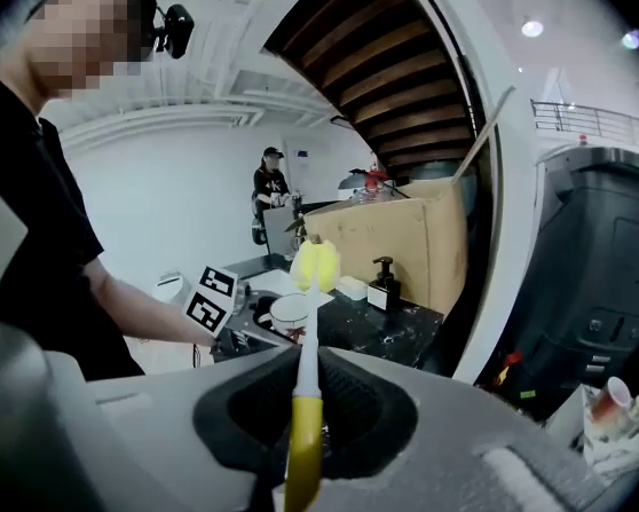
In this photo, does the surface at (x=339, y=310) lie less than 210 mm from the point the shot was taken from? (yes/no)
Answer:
no
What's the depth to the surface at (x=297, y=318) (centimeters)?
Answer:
The surface at (x=297, y=318) sits about 24.2 cm away.
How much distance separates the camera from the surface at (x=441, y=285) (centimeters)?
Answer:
The depth is 39.7 cm.
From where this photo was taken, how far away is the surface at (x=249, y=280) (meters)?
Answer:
About 0.747 m from the camera.
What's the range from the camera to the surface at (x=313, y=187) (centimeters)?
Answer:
It's roughly 304.5 cm from the lens.
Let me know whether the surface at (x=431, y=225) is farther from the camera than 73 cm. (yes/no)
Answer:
no
